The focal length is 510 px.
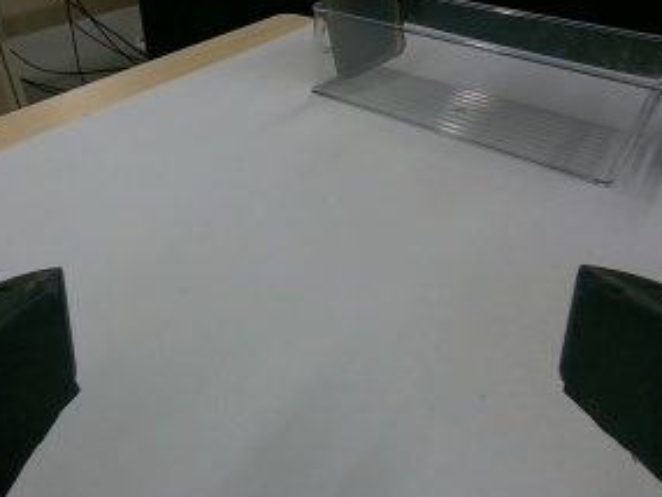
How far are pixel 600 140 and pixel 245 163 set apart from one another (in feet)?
0.882

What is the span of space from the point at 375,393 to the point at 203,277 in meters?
0.110

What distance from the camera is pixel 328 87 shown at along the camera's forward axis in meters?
0.452

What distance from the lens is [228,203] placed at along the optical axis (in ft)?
1.057

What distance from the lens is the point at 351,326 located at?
10.03 inches

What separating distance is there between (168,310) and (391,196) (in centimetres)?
16.8

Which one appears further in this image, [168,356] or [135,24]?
[135,24]

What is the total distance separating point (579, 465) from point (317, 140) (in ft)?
0.897

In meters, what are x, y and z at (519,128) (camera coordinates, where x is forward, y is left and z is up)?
(0.412, -0.146, 0.094)

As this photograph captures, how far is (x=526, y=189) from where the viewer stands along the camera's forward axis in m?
0.365

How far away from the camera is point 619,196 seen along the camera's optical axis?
0.367 m

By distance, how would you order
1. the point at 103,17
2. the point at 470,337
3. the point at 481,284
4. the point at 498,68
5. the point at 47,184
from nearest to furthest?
1. the point at 470,337
2. the point at 481,284
3. the point at 47,184
4. the point at 498,68
5. the point at 103,17

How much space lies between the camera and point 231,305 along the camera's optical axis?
0.256 metres

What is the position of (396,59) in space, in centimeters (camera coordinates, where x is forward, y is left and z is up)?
(42.8, -5.3, 15.8)

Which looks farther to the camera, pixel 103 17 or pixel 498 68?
pixel 103 17

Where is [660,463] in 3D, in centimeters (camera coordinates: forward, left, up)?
(8.3, -5.0, -3.3)

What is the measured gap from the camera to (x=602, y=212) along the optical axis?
0.351 m

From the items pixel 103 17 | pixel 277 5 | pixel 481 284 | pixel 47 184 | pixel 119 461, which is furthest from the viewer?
pixel 103 17

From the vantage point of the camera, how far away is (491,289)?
0.286 metres

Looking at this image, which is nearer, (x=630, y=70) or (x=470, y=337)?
(x=470, y=337)

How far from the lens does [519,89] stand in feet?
1.256

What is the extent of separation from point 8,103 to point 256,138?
1.559m

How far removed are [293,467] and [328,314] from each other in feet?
0.270
